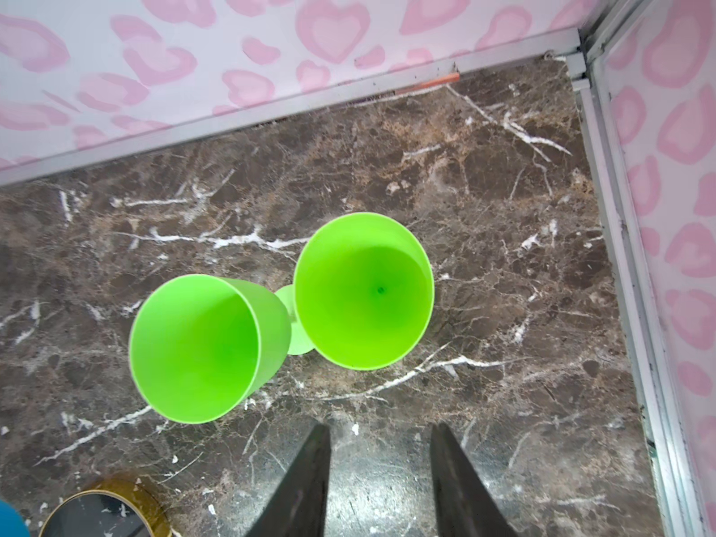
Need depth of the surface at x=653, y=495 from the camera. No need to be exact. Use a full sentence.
The distance between the camera and the surface at x=653, y=495 comes out to 28 cm.
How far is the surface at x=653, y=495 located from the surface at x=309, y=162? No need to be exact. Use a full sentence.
The real-world distance between the surface at x=653, y=495 and the surface at x=309, y=162 is approximately 49 cm.
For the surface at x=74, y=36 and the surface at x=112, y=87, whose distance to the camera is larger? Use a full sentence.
Between the surface at x=112, y=87 and the surface at x=74, y=36, the one that lies farther from the camera is the surface at x=112, y=87.
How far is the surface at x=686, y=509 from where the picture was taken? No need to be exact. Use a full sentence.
The distance between the camera and the surface at x=686, y=509 comes out to 30 cm.
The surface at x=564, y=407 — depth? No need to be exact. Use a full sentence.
The surface at x=564, y=407 sits 30 cm from the camera.
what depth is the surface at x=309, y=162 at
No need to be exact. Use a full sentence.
In this image, the depth of the surface at x=309, y=162 is roughly 36 cm.
